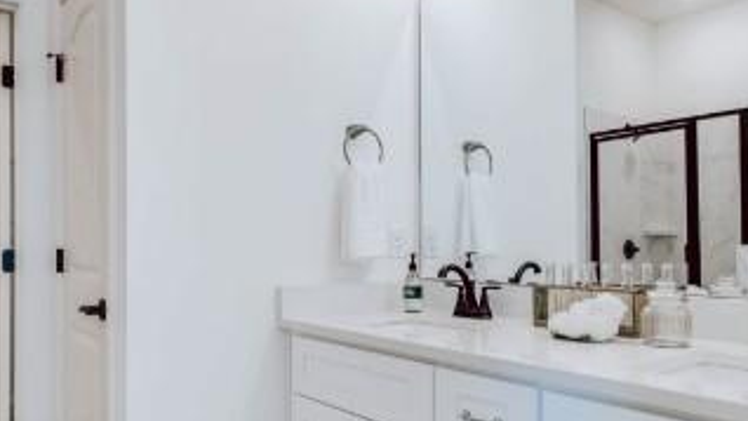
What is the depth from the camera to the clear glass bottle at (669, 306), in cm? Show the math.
Edge pixels: (664, 265), (663, 347)
Actual size across the view ≈ 20.0 cm
Size in pixels = sqrt((664 - 663)^2 + (347 - 265)^2) = 82 px
Focal length ≈ 630 px
Distance = focal length * actual size / size in pixels = 630 * 20.0 / 82 = 153.7 cm
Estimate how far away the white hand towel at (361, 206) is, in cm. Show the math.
Edge pixels: (361, 163), (365, 261)
Actual size across the view ≈ 32.1 cm
Size in pixels = sqrt((365 - 361)^2 + (261 - 163)^2) = 98 px
Distance = focal length * actual size / size in pixels = 630 * 32.1 / 98 = 206.4 cm
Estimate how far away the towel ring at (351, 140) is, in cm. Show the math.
Edge pixels: (341, 146), (385, 146)
Actual size across the view ≈ 14.7 cm
Size in pixels = 385 - 341 = 44 px
Distance = focal length * actual size / size in pixels = 630 * 14.7 / 44 = 210.5 cm
